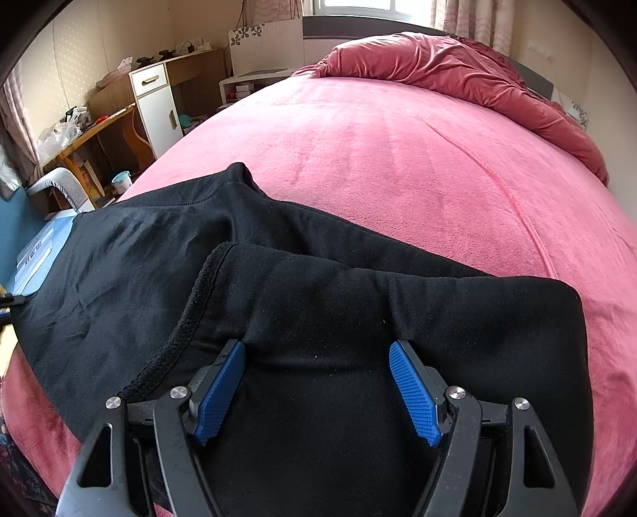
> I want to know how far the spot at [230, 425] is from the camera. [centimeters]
9.1 cm
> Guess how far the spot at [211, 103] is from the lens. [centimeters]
141.9 cm
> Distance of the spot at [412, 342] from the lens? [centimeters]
10.9 cm
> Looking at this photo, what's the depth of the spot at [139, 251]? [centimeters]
15.6 cm
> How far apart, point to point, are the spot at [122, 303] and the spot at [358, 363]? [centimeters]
15.9 cm
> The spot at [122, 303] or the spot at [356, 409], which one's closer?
the spot at [356, 409]
